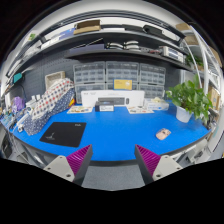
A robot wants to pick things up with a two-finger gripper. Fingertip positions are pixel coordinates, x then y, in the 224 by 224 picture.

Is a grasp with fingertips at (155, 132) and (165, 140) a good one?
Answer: Yes

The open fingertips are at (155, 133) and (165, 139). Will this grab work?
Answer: Yes

